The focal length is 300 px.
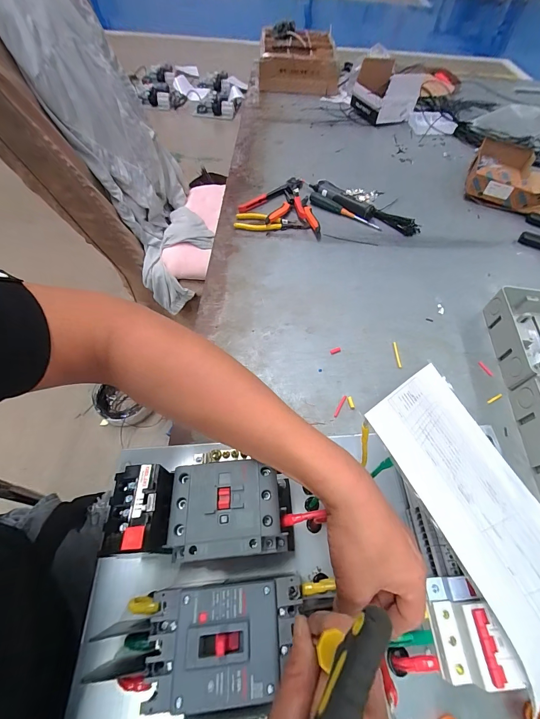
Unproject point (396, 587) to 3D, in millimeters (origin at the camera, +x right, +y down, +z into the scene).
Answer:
(102, 182, 243)

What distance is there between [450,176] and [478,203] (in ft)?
0.524

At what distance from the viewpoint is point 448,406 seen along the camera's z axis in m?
0.399

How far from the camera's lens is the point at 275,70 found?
1.003 m

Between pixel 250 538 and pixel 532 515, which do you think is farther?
pixel 532 515

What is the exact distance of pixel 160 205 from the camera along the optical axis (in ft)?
2.818

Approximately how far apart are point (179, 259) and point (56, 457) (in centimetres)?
74.6

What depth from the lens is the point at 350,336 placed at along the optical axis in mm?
512

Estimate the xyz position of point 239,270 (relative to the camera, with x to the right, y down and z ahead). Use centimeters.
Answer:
(-5.7, -17.2, 58.8)

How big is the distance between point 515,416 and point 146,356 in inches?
20.06

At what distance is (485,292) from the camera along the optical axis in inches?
22.58

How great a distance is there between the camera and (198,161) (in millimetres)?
1815

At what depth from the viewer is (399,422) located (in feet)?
1.015

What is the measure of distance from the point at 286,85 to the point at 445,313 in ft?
3.486

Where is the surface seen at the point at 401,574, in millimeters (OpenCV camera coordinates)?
(104, 169, 238)

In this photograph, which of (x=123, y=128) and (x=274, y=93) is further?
(x=274, y=93)

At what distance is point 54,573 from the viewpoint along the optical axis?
40.3cm

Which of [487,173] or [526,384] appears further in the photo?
[487,173]

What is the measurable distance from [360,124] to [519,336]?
34.17 inches

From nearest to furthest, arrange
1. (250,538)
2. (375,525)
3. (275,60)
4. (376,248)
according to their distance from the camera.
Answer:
(375,525) → (250,538) → (376,248) → (275,60)

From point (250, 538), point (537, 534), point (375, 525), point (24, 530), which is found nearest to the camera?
point (375, 525)

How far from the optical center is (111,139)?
2.240 feet

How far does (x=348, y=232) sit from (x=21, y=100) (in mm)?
608
